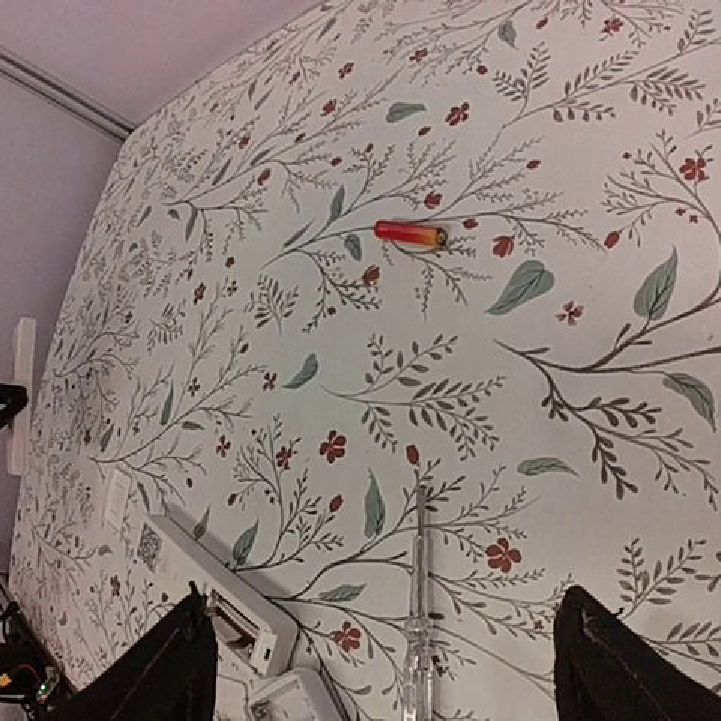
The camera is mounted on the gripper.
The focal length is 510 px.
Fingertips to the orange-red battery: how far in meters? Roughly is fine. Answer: About 0.21 m straight-line.
